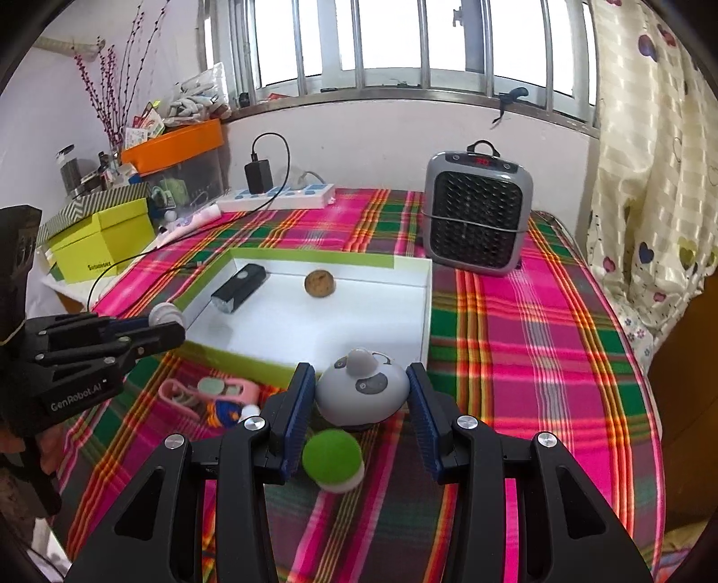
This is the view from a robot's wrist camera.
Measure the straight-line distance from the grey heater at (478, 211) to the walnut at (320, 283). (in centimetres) That's roughly 17.7 cm.
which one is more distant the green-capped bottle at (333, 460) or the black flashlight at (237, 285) I'd go with the black flashlight.
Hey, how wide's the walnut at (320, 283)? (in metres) 0.031 m or so.
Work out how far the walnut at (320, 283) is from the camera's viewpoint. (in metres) The depth is 0.271 m.
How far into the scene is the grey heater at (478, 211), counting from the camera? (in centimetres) Estimated at 25.2 cm.
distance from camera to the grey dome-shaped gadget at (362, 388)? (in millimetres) It's about 105 mm away.
